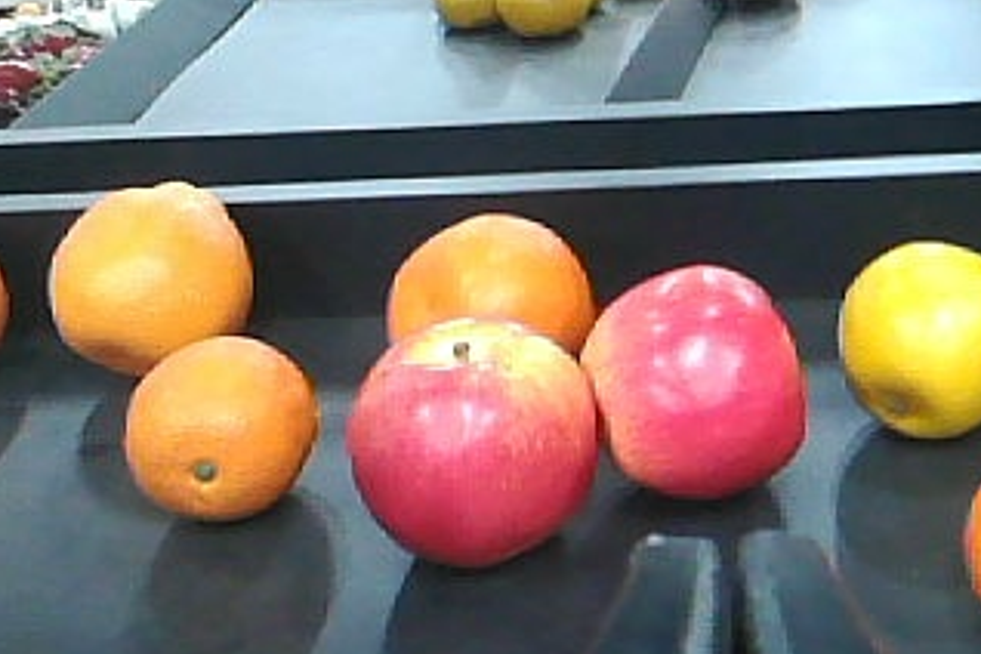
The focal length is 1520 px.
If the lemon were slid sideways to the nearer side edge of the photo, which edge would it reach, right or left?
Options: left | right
right
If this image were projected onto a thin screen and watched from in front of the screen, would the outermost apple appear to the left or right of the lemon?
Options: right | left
left
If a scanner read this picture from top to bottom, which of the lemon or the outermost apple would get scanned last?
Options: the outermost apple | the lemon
the outermost apple
